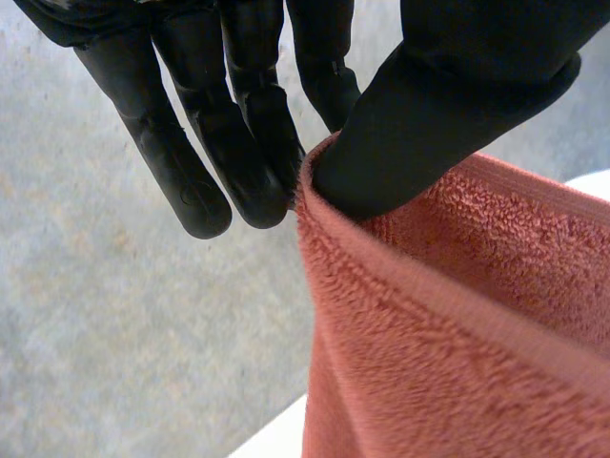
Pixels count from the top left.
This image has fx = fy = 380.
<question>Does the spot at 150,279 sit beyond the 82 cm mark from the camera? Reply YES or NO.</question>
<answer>NO.</answer>
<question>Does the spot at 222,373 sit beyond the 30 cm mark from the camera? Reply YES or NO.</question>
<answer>YES.</answer>
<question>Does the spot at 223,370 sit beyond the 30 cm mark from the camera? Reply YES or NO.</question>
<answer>YES.</answer>
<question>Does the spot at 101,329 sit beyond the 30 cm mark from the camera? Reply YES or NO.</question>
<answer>YES.</answer>
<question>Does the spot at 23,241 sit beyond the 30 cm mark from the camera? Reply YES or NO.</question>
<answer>YES.</answer>
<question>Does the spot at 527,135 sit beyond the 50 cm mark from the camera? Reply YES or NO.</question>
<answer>YES.</answer>
